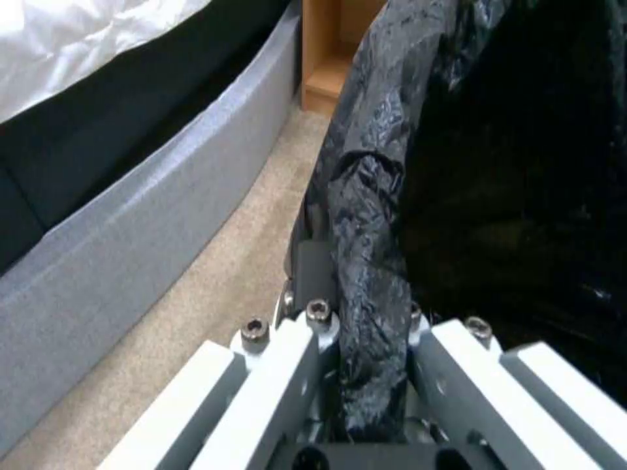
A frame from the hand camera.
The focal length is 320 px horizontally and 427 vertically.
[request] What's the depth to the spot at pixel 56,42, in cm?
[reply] I'd say 33.3 cm.
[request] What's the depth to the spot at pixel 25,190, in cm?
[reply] I'd say 37.8 cm.
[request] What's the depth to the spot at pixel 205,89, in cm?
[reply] I'd say 61.9 cm.
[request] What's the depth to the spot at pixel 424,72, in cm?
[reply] I'd say 11.9 cm.
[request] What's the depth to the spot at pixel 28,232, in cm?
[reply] I'd say 39.3 cm.
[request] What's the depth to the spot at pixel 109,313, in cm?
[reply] I'd say 49.1 cm.
